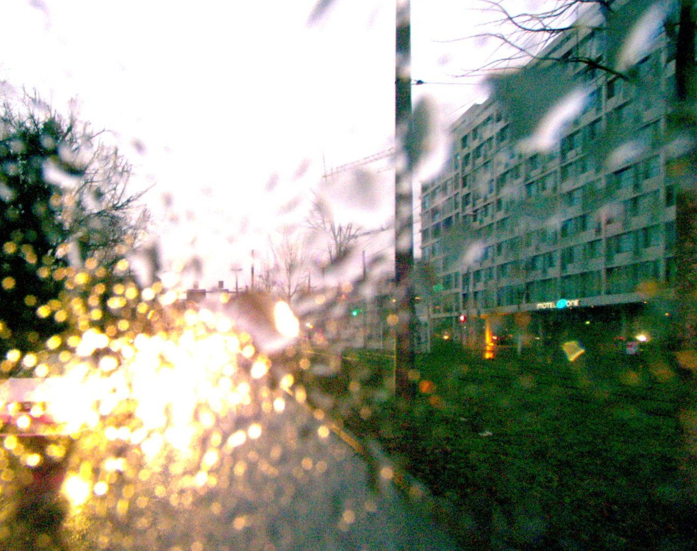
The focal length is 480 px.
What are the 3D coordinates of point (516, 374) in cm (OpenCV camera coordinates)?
(538, 349, 1823)

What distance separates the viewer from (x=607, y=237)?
171ft

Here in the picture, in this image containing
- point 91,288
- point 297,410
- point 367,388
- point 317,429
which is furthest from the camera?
point 91,288

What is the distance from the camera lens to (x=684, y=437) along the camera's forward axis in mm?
8061

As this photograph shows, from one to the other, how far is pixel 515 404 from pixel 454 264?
7503 centimetres

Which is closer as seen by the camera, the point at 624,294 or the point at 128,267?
the point at 128,267

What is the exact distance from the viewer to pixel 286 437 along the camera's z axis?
293 inches

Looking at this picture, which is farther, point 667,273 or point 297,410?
point 667,273

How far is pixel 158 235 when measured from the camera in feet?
104

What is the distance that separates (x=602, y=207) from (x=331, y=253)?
45383 mm

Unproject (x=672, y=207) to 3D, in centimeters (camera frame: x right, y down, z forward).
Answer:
(2368, -471, 4632)

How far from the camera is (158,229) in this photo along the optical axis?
3141 cm

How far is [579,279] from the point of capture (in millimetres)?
55466

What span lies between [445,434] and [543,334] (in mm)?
58584

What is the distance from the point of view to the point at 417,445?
6.80m

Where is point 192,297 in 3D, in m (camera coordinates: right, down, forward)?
(-18.98, 2.40, 55.79)

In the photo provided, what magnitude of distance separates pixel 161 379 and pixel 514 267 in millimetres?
18336

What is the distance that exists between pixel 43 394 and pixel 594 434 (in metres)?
8.37

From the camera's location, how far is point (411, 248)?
8908mm

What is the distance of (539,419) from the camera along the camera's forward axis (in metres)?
9.45

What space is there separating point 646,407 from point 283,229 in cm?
1642

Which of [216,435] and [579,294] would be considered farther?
[579,294]

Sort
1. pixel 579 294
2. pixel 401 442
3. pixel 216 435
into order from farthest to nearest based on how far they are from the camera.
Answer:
pixel 579 294, pixel 216 435, pixel 401 442
